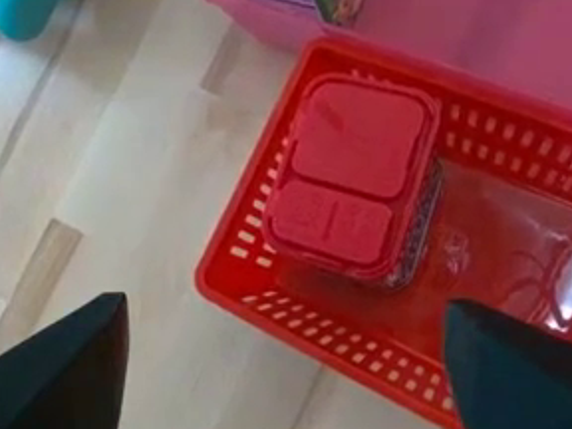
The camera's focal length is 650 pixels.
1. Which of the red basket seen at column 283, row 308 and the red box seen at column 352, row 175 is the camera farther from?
That's the red basket.
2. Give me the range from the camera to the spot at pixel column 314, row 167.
21.8 centimeters or so.
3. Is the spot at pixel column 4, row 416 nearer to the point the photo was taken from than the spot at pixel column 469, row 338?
yes
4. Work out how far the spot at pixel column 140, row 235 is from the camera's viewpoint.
It's 32.3 centimeters away.
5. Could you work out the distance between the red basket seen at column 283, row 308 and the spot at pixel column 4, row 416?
About 20.7 centimeters.
